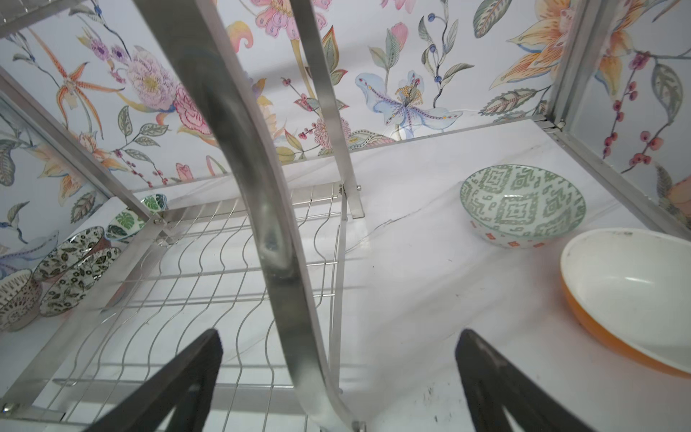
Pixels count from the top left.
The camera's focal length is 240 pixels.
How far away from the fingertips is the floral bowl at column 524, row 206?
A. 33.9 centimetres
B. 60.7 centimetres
A
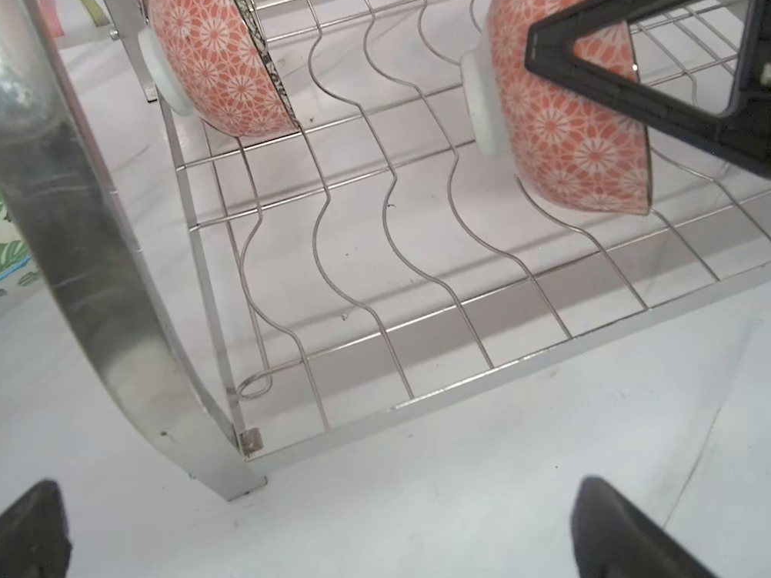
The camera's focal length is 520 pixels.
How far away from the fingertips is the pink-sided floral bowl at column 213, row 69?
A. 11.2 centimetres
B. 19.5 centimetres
B
